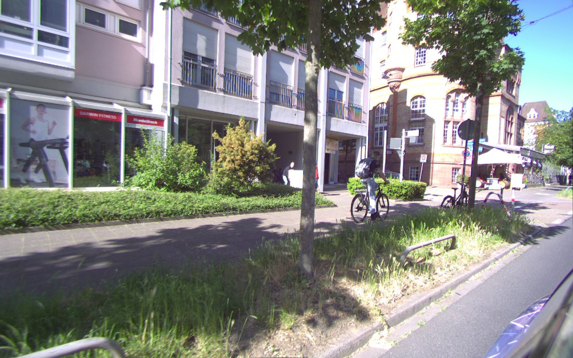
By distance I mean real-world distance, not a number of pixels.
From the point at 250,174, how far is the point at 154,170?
248 centimetres

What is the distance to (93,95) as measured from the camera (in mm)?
10351

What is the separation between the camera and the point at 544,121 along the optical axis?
6858 cm

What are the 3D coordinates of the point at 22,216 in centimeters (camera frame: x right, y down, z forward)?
(-432, 65, 493)

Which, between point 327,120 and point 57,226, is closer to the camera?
point 57,226

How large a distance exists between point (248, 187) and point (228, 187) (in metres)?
1.00

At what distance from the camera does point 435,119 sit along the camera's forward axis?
29099mm

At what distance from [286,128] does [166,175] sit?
9.43 metres

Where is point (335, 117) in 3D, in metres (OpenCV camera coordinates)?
(2.98, -3.12, 16.57)

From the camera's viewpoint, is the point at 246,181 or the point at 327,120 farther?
the point at 327,120

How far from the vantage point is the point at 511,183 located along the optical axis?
25.2 m

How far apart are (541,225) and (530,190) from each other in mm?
19280

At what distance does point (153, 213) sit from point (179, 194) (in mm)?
1066

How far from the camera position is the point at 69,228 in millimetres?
5264

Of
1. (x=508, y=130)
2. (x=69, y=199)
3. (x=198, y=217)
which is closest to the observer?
(x=69, y=199)

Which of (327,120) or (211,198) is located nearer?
(211,198)

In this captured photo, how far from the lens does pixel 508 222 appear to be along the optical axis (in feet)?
24.7

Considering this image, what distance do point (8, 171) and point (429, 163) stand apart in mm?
30659

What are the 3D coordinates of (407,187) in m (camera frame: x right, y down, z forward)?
(5.55, 0.50, 13.14)

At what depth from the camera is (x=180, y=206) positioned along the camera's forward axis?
671 centimetres

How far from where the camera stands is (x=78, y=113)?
8.64 metres

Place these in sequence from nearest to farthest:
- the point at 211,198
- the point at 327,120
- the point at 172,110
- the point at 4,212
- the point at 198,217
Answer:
the point at 4,212, the point at 198,217, the point at 211,198, the point at 172,110, the point at 327,120

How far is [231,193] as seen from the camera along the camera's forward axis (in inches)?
327
